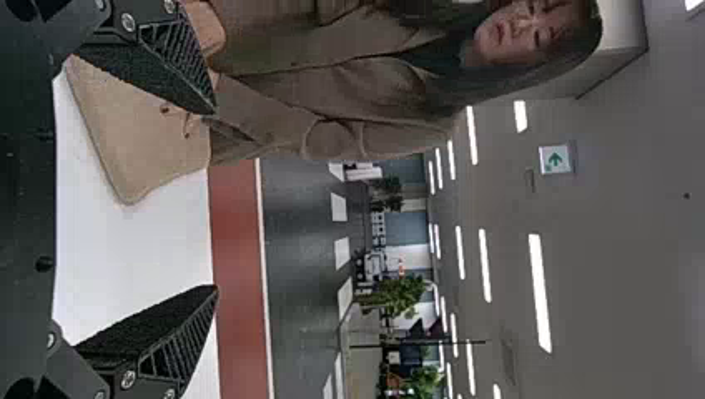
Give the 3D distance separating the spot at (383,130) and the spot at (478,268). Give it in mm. My estimate is 7074 millimeters.
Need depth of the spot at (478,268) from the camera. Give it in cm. It's 727.8 centimeters away.
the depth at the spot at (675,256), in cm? I'd say 198.5 centimeters.
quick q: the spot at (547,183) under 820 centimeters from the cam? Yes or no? yes
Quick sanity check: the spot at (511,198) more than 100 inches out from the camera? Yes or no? yes
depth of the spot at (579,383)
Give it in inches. 126.2 inches.
